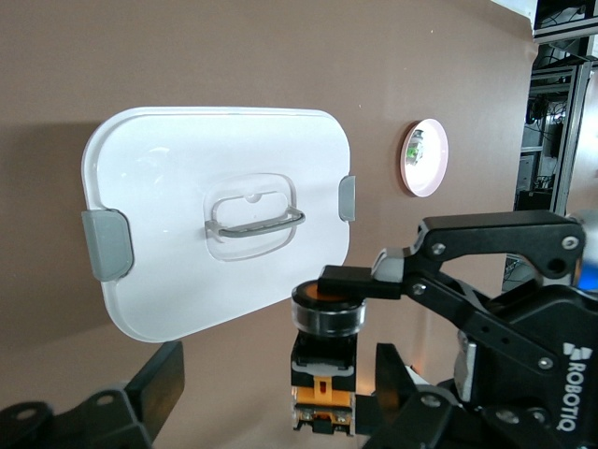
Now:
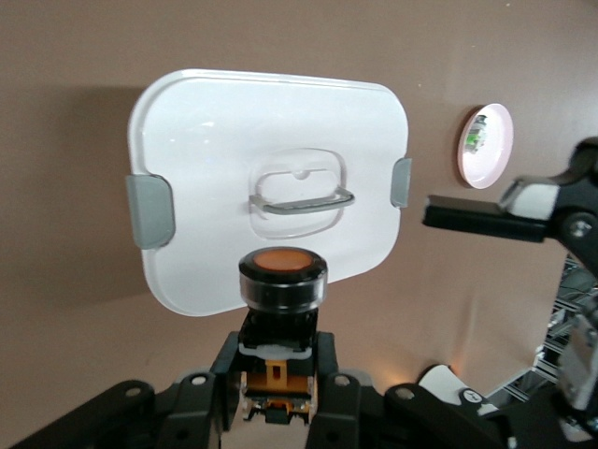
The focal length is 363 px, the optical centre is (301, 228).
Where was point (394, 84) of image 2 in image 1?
[336, 107]
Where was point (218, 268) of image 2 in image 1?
[179, 293]
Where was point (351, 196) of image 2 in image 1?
[302, 215]
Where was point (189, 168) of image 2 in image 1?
[144, 200]
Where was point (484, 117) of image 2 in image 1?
[421, 131]
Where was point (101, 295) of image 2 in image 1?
[58, 330]
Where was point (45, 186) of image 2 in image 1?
out of view
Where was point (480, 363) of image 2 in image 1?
[439, 360]
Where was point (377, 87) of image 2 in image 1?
[318, 113]
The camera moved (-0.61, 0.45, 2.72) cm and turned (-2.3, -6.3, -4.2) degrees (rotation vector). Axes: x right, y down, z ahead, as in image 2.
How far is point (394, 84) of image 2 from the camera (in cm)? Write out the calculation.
In image 1: (336, 107)
Lens distortion: small
Corrected for the turn = (336, 107) rotated by (2.3, 6.3, 4.2) degrees = (387, 93)
Shift in y = 93 - 84 = 9 px, too small to triangulate
Estimated depth ≈ 62.7 cm
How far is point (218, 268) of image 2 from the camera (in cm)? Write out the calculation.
In image 1: (179, 293)
Lens distortion: small
Corrected for the turn = (179, 293) rotated by (2.3, 6.3, 4.2) degrees = (219, 269)
Shift in x = 219 - 218 = 1 px, too small to triangulate
Estimated depth ≈ 36.3 cm
